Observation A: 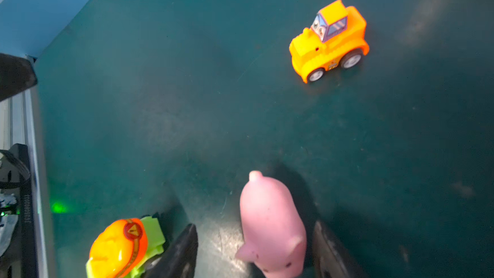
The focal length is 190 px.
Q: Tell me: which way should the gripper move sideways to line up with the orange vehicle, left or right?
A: right
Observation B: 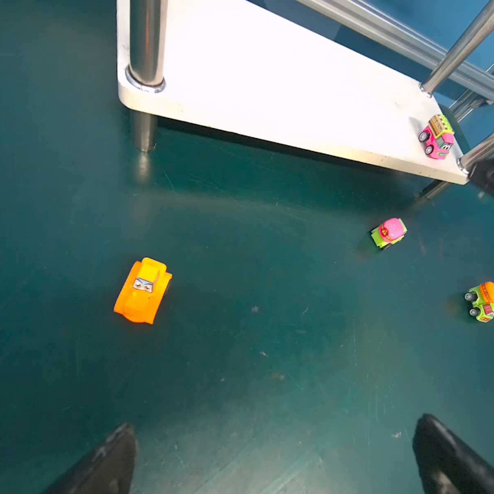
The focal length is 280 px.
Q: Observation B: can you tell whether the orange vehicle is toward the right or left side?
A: left
